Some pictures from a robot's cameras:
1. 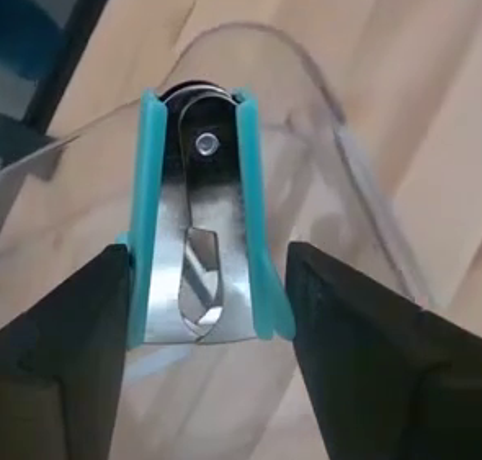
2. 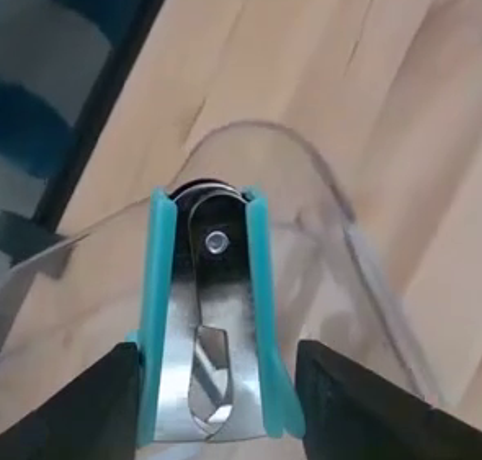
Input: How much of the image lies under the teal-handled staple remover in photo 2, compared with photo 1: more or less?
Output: less
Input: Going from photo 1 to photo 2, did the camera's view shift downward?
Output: no
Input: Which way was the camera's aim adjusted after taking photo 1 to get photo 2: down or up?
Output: up
